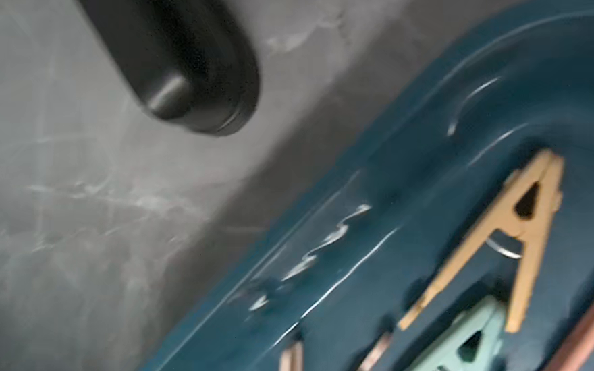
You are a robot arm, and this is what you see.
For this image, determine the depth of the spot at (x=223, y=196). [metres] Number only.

0.200

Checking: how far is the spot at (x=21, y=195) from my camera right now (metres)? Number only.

0.245

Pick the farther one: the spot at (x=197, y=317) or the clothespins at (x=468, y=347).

clothespins at (x=468, y=347)

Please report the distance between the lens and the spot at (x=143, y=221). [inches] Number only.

8.6

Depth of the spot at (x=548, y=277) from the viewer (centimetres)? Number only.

14.7

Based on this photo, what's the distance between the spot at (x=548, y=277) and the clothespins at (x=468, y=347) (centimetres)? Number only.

3.7

